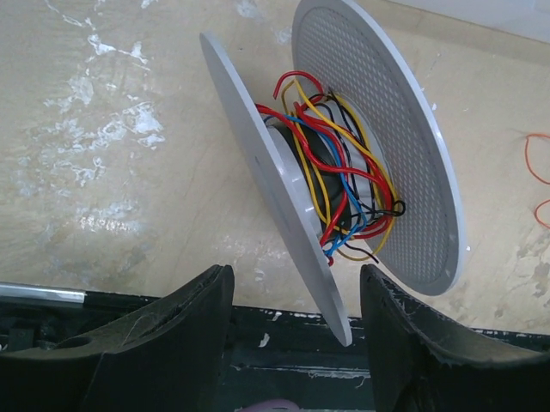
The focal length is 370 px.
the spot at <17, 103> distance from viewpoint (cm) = 29.0
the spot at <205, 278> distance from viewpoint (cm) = 12.4
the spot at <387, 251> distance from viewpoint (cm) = 24.7
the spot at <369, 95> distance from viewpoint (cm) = 17.6
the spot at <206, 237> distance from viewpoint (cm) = 33.8
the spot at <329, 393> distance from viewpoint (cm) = 39.6
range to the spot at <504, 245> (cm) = 40.3
